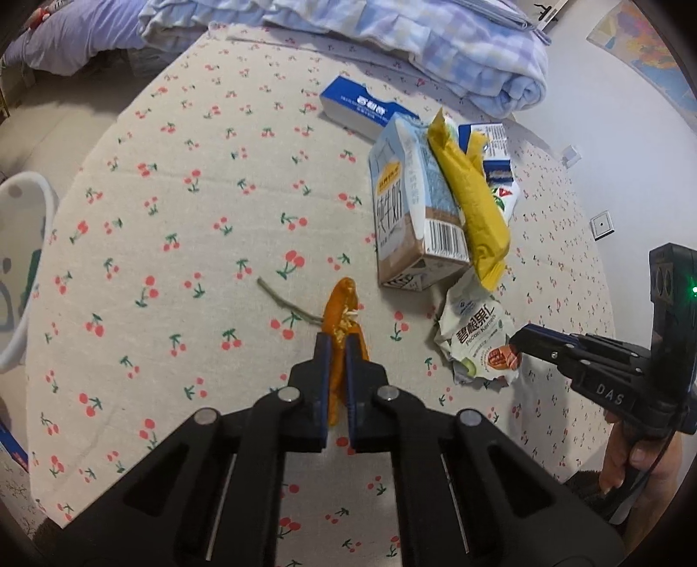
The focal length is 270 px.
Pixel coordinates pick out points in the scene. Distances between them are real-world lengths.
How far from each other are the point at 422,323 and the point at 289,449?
126mm

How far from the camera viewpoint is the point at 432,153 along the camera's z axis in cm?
15.3

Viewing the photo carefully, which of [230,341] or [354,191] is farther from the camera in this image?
[354,191]

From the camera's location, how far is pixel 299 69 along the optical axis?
23.4 cm

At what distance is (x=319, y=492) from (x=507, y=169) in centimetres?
28.9

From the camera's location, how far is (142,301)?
0.118 metres

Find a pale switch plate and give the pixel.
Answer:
(602, 225)

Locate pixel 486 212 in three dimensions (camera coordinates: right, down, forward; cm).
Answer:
(8.9, -3.7, 14.0)

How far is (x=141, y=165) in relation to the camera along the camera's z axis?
14.2cm

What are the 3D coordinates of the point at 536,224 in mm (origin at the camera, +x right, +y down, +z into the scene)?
(257, -65, 273)

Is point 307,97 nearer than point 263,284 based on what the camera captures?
No

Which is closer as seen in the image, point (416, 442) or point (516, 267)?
point (416, 442)

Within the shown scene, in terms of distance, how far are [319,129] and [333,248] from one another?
0.113 metres

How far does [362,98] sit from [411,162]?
0.110 m

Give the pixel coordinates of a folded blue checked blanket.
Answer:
[458,57]

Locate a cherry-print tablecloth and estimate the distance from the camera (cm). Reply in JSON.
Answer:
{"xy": [183, 227], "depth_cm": 14.0}

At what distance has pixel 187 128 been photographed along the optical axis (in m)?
0.164

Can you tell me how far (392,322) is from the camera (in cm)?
16.1

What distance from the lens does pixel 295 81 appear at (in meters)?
0.221

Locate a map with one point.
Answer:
(654,52)

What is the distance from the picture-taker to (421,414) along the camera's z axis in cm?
6.8
